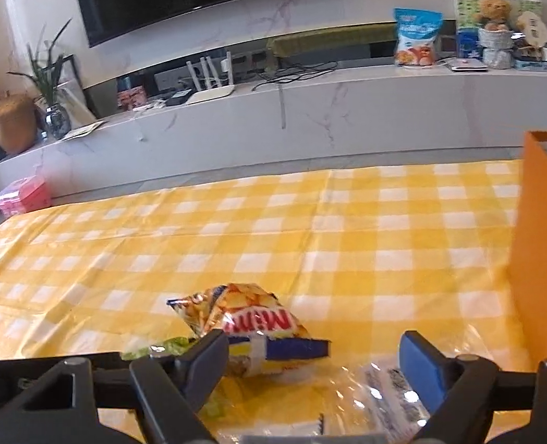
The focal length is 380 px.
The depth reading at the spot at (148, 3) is one hundred forty-three centimetres.
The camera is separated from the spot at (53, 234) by fifty-one centimetres.
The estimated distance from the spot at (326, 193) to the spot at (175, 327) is twenty-two centimetres.
